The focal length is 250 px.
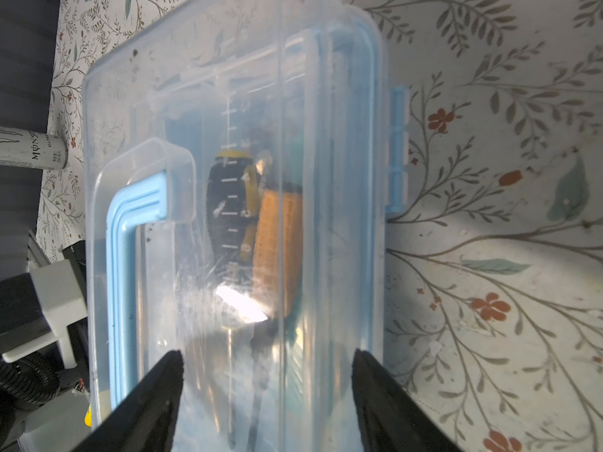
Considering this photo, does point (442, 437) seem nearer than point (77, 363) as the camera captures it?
Yes

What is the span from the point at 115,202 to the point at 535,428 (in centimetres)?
24.2

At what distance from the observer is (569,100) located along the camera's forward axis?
0.469 feet

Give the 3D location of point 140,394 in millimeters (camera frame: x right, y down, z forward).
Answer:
(-45, 45, 67)

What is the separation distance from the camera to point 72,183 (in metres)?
0.392

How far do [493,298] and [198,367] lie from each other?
16.3cm

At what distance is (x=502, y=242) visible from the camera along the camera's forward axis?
0.514 ft

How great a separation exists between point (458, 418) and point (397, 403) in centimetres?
13.7

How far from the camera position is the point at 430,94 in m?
0.167

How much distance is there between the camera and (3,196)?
43.7 centimetres

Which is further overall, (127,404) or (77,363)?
(77,363)

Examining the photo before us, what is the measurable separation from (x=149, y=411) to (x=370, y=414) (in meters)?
0.067

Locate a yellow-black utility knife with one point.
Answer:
(231,204)

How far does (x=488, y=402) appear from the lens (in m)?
0.164

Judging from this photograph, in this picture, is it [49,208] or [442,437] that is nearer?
[442,437]

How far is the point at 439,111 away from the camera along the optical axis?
0.543 ft

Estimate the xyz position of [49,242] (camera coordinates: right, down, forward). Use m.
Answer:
(-0.507, 0.031, 0.448)

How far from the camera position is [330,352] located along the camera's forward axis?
0.338 feet

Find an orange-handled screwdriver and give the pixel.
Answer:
[280,242]
